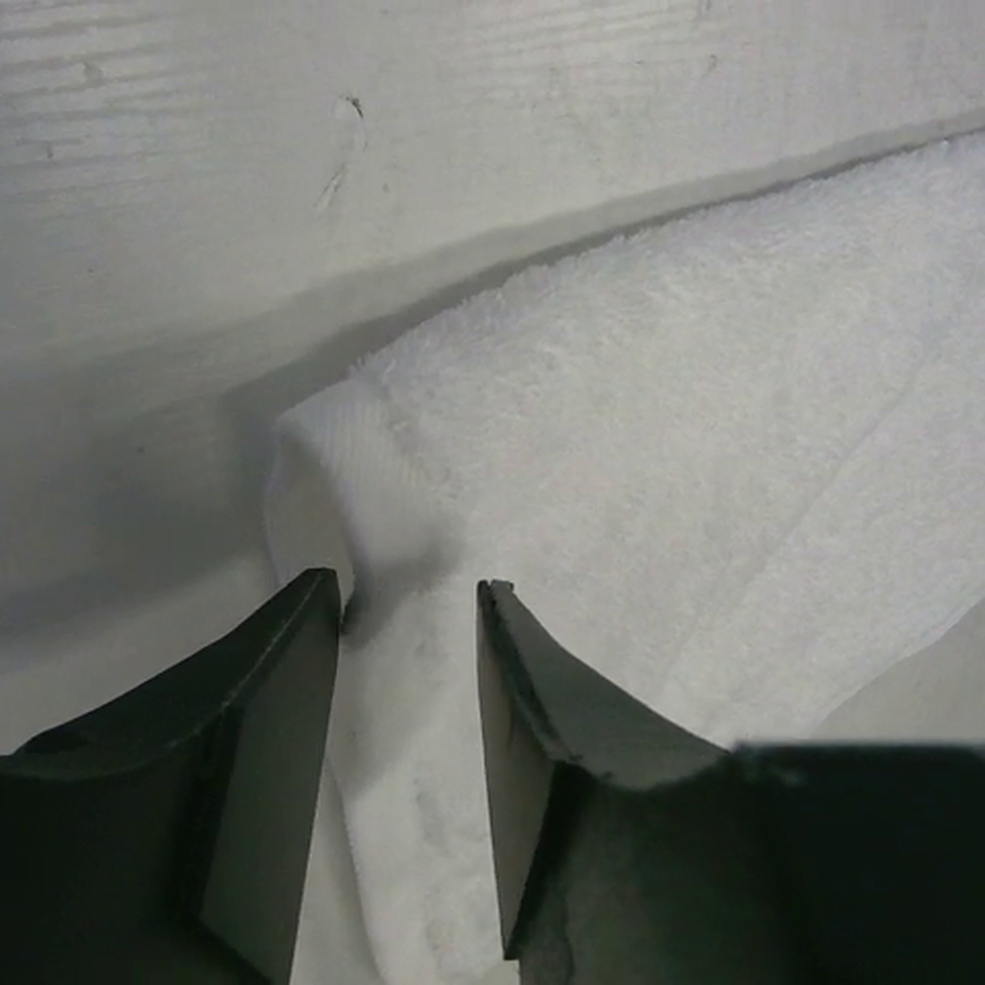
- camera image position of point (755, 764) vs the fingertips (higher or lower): lower
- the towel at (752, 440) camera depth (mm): 228
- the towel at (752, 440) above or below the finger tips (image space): above
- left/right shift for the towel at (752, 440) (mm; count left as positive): -95
